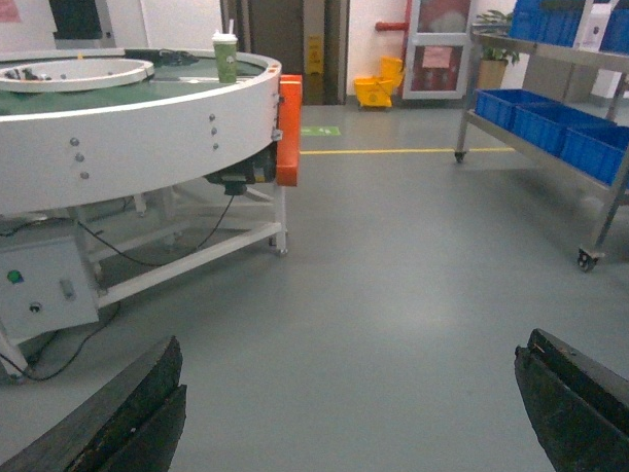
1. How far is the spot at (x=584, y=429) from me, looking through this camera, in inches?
3.2 in
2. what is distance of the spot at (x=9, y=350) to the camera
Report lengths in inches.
50.9 in
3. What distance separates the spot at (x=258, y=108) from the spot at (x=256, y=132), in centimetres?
8.1 cm
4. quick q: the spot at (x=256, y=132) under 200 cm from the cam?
yes
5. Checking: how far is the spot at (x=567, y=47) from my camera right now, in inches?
84.9 in
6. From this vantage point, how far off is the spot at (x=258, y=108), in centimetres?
146.4 cm
